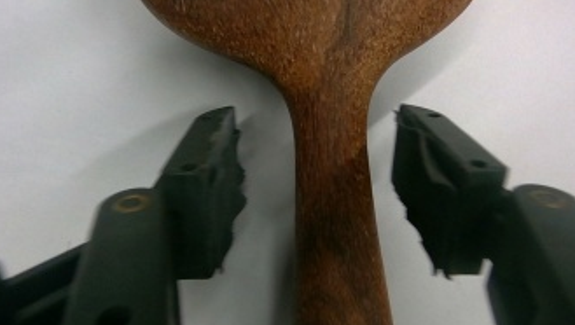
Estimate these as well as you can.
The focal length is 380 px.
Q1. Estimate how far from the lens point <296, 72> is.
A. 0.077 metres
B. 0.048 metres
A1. A

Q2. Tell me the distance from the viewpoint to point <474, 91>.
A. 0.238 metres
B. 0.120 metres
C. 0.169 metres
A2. B

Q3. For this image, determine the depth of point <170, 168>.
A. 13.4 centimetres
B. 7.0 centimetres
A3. B

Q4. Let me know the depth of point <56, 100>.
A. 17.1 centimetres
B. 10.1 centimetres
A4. B

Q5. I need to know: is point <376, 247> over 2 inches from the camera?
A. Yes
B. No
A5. A

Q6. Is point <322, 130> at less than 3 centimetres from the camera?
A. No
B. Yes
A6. A

